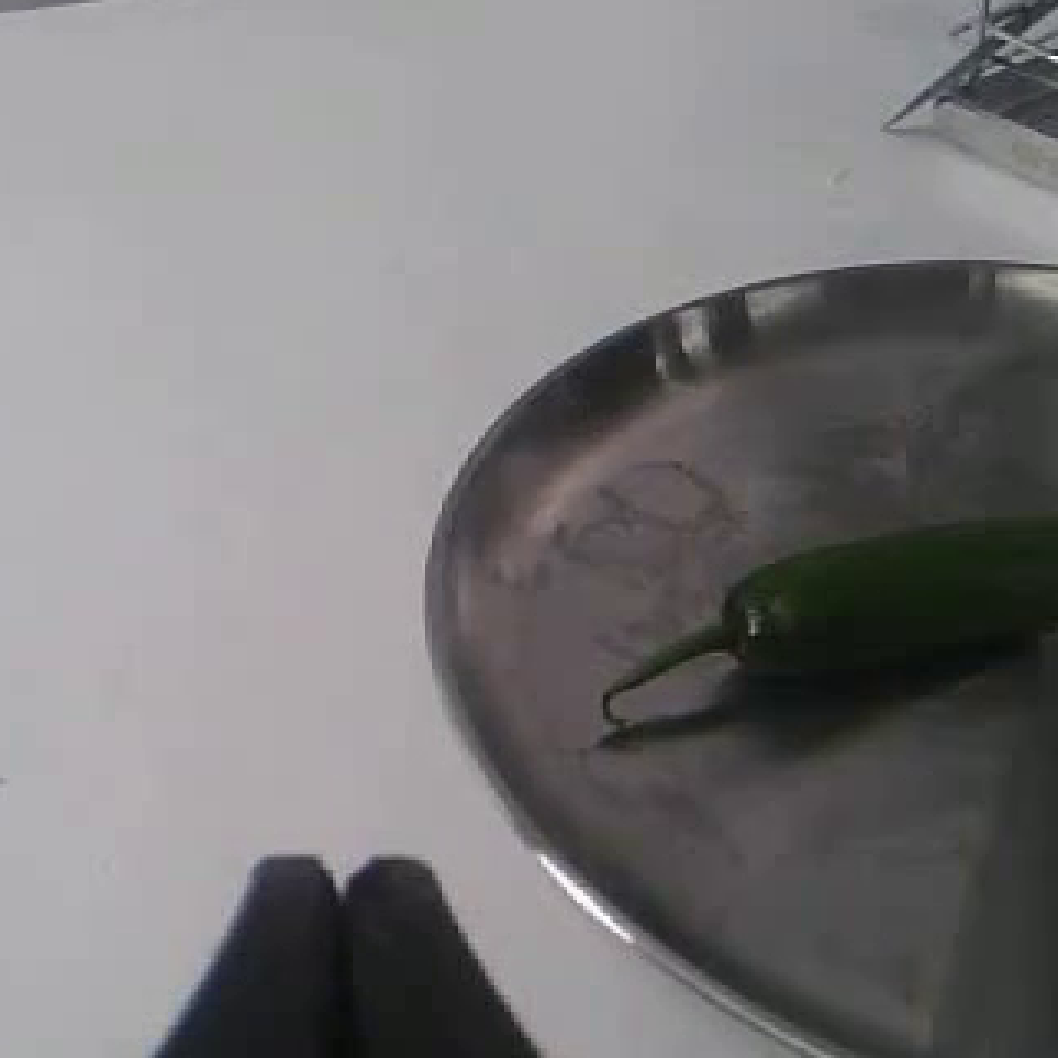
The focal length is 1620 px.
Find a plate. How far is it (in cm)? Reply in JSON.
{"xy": [1056, 888], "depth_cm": 28.9}
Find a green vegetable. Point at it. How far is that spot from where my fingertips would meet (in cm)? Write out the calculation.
Where the fingertips would meet: pixel (344, 975), depth ≈ 12.0 cm
Green vegetable: pixel (960, 585), depth ≈ 33.0 cm
Forward = object depth − fingertip depth = 33.0 − 12.0 = 21.0 cm
Right of the fingertips ≈ 12.8 cm
Down from the fingertips ≈ -2.3 cm
Total distance = √(forward² + right² + down²) = √(21.0² + 12.8² + (-2.3)²) = 24.7 cm
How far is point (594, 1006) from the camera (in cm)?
27.8
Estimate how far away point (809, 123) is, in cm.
55.8
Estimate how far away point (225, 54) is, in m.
0.661
